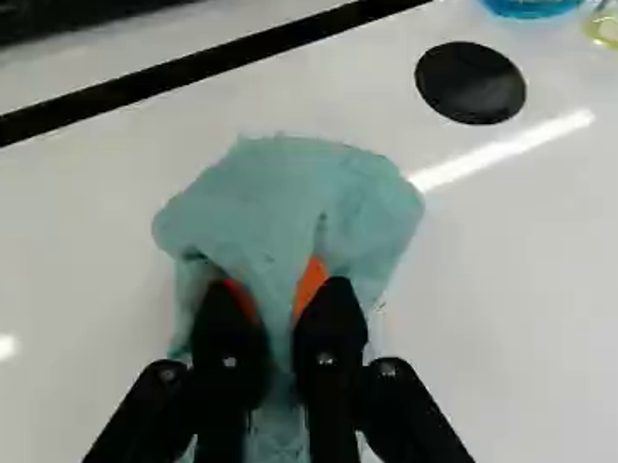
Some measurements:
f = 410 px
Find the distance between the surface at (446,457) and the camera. 10.5 cm
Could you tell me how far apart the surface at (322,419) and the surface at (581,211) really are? 27.9 cm
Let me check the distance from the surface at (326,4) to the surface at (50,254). 31.5 cm
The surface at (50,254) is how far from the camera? 26.5 cm
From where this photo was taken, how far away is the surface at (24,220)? 27.2 cm
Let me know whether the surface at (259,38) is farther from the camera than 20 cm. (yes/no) yes
